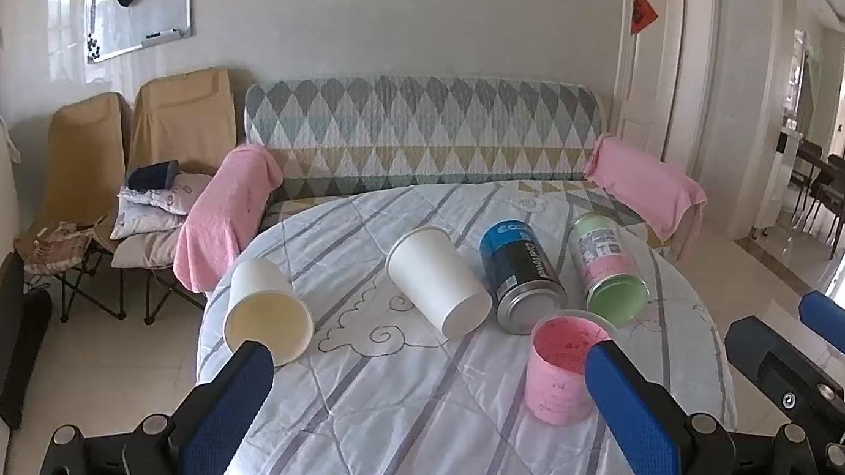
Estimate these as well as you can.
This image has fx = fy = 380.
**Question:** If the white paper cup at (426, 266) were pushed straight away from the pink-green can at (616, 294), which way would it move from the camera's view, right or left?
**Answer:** left

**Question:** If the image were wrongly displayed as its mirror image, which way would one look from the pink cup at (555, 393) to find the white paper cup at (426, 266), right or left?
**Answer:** right

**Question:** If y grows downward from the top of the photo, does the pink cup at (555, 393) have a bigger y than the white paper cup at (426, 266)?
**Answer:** yes

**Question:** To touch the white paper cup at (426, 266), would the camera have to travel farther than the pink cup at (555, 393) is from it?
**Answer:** yes

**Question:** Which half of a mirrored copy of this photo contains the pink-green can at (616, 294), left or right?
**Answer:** left

